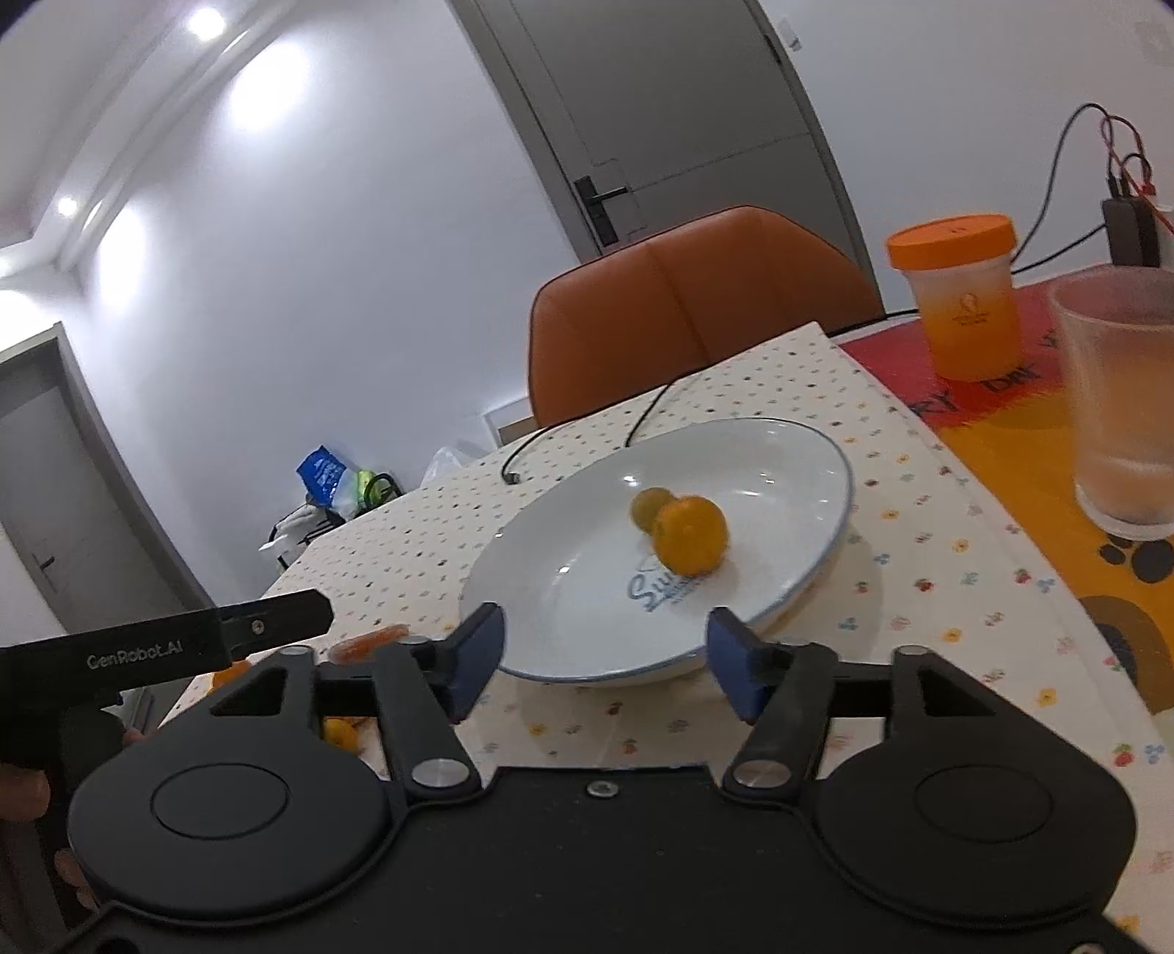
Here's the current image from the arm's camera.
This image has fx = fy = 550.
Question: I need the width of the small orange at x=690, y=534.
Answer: 3.7 cm

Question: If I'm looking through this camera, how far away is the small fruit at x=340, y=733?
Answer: 24.7 cm

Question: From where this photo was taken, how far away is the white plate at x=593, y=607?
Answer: 28.5 cm

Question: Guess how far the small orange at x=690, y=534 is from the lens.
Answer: 26.0 cm

